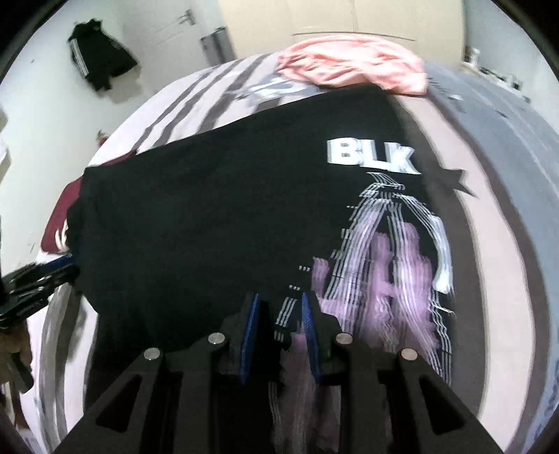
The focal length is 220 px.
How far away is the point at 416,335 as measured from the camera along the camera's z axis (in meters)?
0.095

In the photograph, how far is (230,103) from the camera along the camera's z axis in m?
0.346

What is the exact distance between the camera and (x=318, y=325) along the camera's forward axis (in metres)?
0.085

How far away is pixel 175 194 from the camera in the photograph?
0.641 feet

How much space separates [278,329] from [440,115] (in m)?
0.375

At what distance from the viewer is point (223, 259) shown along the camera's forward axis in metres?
0.150

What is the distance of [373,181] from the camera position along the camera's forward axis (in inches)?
5.97

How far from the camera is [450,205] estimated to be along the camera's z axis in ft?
0.481

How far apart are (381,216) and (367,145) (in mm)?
76

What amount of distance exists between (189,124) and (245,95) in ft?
0.414

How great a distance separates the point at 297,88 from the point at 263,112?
0.541 ft

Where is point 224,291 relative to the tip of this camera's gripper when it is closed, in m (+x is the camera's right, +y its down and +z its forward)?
(-0.038, -0.004, 0.008)

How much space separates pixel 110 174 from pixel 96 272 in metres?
0.154

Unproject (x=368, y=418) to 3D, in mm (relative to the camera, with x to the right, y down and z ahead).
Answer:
(23, 46, 39)

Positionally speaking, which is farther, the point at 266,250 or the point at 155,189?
the point at 155,189

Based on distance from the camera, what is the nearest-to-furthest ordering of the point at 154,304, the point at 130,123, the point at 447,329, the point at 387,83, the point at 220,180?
the point at 447,329 → the point at 154,304 → the point at 220,180 → the point at 387,83 → the point at 130,123

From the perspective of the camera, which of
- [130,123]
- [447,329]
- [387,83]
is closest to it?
[447,329]

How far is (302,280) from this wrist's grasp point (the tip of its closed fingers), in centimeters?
1.8

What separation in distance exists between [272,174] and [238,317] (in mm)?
128

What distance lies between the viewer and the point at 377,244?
12.9cm

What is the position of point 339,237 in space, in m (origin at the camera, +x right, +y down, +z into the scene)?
(0.039, -0.003, 0.138)

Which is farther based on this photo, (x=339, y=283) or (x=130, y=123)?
(x=130, y=123)

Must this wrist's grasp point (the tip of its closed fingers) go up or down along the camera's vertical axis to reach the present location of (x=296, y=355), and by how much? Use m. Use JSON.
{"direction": "down", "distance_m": 0.026}

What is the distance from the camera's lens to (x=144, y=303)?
0.133 m

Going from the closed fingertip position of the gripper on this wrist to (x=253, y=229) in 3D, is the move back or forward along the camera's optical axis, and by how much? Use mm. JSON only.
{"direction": "forward", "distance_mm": 27}

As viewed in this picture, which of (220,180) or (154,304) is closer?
(154,304)

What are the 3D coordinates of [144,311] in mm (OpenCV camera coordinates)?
(-99, 50, 129)
